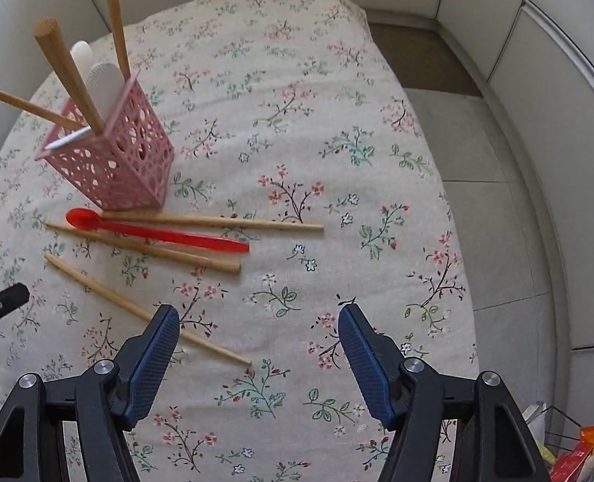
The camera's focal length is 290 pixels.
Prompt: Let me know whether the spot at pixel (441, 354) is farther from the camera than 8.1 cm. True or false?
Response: True

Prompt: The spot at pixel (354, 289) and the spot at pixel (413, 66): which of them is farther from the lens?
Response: Looks like the spot at pixel (413, 66).

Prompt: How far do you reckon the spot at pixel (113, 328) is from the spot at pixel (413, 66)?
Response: I get 99.3 cm.

